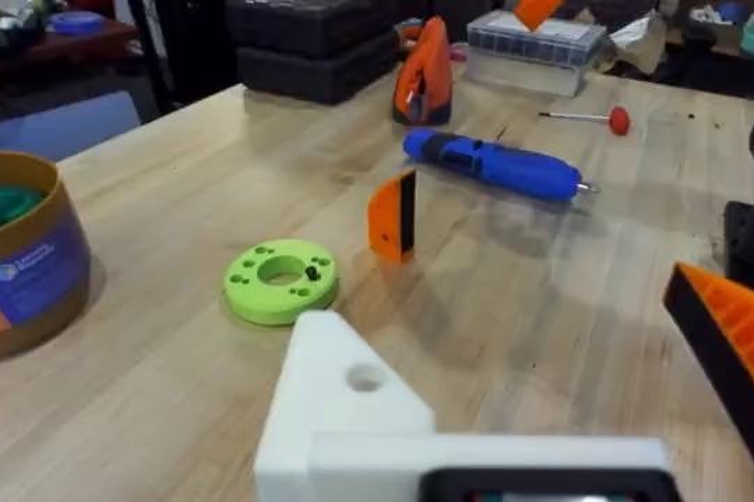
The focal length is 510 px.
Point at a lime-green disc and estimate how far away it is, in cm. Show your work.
Position in the image: (282, 279)
Endpoints: (224, 282), (337, 282)
Apparent size = 337 - 224 = 113 px
Actual size ≈ 8.7 cm
Distance from the camera = focal length · actual size / apparent size = 510 · 8.7 / 113 = 39.3 cm
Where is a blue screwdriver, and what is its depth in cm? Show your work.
Position in the image: (524, 172)
Endpoints: (403, 141), (598, 190)
Apparent size = √((598 - 403)² + (190 - 141)²) = 201 px
Actual size ≈ 22.7 cm
Distance from the camera = focal length · actual size / apparent size = 510 · 22.7 / 201 = 57.6 cm
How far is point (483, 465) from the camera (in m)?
0.10
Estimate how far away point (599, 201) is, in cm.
55.6
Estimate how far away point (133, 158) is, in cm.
58.5
